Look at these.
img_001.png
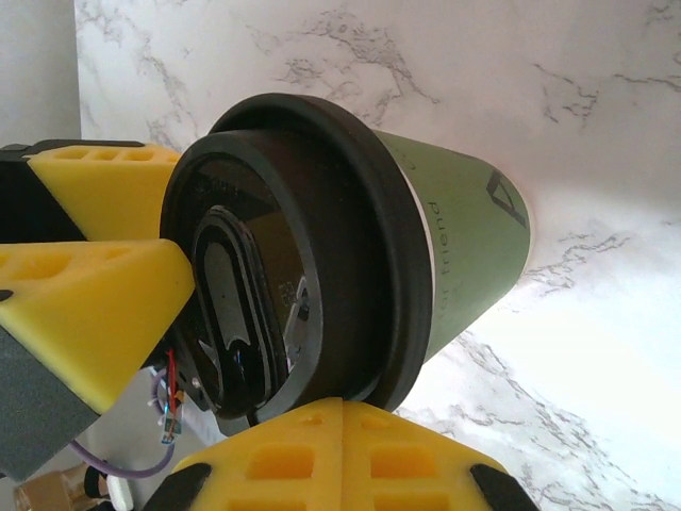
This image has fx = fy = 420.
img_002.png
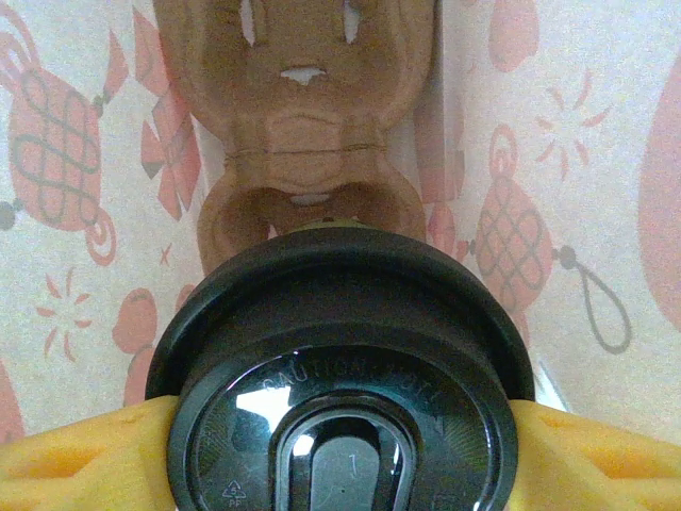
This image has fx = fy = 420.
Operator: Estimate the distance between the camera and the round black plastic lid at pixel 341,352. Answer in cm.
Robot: Measured from the camera, the round black plastic lid at pixel 341,352 is 7.2 centimetres away.
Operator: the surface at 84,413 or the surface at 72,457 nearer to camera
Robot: Of the surface at 72,457 and the surface at 84,413, the one nearer the lens is the surface at 72,457.
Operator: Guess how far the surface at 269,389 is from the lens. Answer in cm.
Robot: The camera sees the surface at 269,389 at a depth of 7.3 centimetres.
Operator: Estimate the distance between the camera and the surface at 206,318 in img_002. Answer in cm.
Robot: Relative to the camera, the surface at 206,318 in img_002 sits at a depth of 8.3 centimetres.
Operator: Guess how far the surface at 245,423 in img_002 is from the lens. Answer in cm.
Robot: The surface at 245,423 in img_002 sits 7.5 centimetres from the camera.
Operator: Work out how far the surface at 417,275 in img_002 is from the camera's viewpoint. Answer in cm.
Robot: Looking through the camera, the surface at 417,275 in img_002 is about 8.3 centimetres away.
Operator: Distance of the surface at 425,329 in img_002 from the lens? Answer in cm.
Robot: The distance from the camera to the surface at 425,329 in img_002 comes out to 7.1 centimetres.
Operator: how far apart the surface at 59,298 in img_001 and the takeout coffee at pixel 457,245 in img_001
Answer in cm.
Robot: The actual distance between the surface at 59,298 in img_001 and the takeout coffee at pixel 457,245 in img_001 is close to 9.0 centimetres.
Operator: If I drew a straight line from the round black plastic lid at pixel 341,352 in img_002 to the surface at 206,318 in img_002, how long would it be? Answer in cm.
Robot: From the round black plastic lid at pixel 341,352 in img_002 to the surface at 206,318 in img_002 it is 3.0 centimetres.
